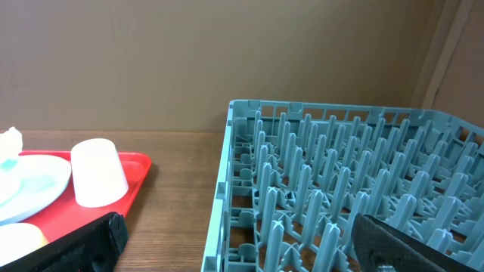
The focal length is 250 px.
Approach-axis distance from fingertips to the white tissue, please. About 259 mm.
How far should the hand move laterally to line up with the red tray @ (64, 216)? Looks like 247 mm to the left.
Is the white tissue positioned to the left or right of the gripper in this frame? Easy: left.
How far to go forward till I'm level with the red tray? Around 190 mm to go.
